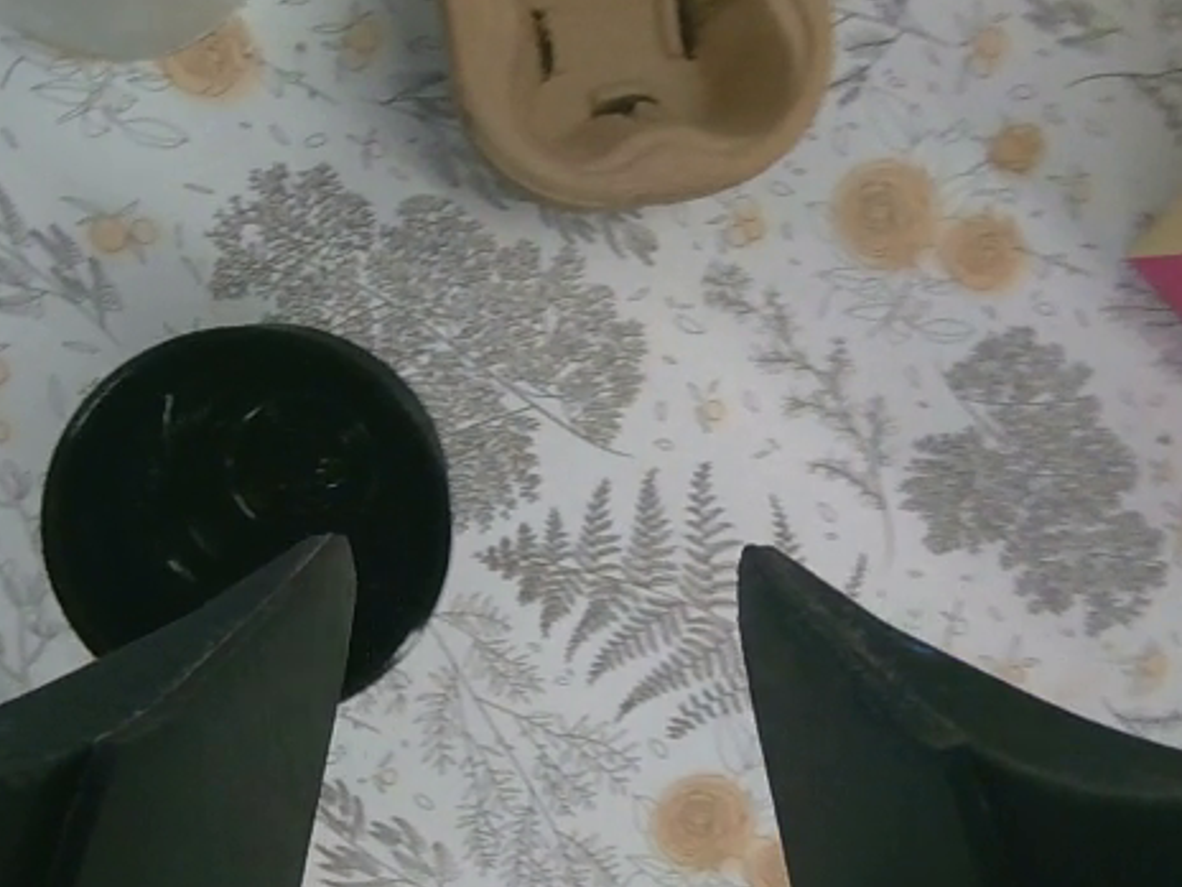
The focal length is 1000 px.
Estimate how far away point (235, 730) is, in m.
0.101
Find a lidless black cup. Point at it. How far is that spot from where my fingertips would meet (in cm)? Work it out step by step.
Where the fingertips would meet: pixel (541, 568), depth: about 14.9 cm
Lidless black cup: pixel (159, 457), depth: about 25.5 cm
Ahead = object depth - fingertip depth = 25.5 - 14.9 = 10.6 cm
Right of the fingertips: about -9.9 cm
Down from the fingertips: about -1.5 cm
Straight-line distance = sqrt(ahead^2 + right^2 + down^2) = sqrt(10.6^2 + (-9.9)^2 + (-1.5)^2) = 14.6 cm
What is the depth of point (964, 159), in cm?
36.0
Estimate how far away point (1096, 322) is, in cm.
37.5
